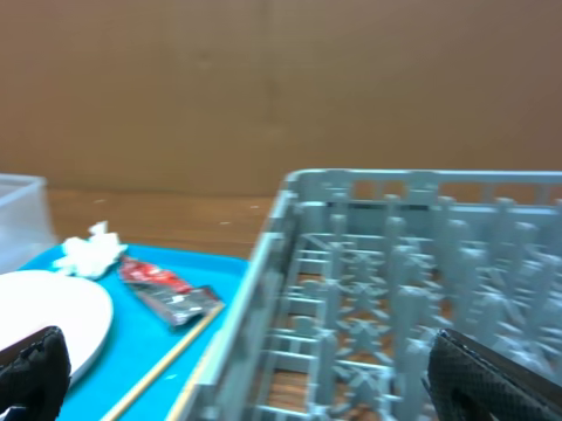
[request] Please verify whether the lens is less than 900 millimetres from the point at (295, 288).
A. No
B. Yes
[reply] B.
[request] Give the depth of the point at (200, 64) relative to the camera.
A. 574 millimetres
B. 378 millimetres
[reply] A.
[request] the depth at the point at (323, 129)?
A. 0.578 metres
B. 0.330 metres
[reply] A.
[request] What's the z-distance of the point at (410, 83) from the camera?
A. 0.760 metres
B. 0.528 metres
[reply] B.
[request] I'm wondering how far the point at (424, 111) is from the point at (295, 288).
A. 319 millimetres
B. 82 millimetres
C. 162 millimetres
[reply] A.
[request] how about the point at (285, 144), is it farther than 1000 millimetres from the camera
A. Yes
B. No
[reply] B.
